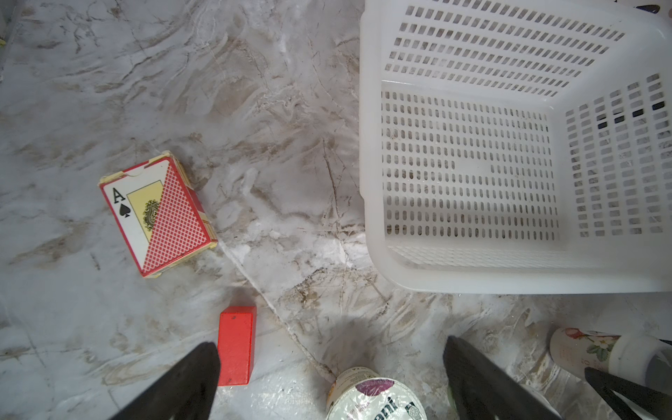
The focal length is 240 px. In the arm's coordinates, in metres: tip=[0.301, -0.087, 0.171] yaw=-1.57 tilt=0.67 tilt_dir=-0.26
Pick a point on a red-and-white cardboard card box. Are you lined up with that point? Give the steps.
Red-and-white cardboard card box: at (156, 214)
Where the gripper would land if it went straight down: (304, 295)
Gap right in the image ≈ -0.137 m
Gap up in the image ≈ 0.074 m
Image right, in the arm's axes = (cos(yaw), sin(yaw)) = (cos(-1.57), sin(-1.57)) = (0.001, -1.000)
Image up, in the arm's axes = (-sin(yaw), cos(yaw)) = (1.000, 0.001)
Move = gap right × image right + gap up × image up = -0.137 × (0.001, -1.000) + 0.074 × (1.000, 0.001) = (0.074, 0.137) m
Goal = tip + move = (0.301, -0.087) + (0.074, 0.137) = (0.375, 0.050) m
Length of the move = √(0.074² + 0.137²) = 0.156 m
Lined up (within 0.02 m)? 0.156 ≥ 0.02, so no
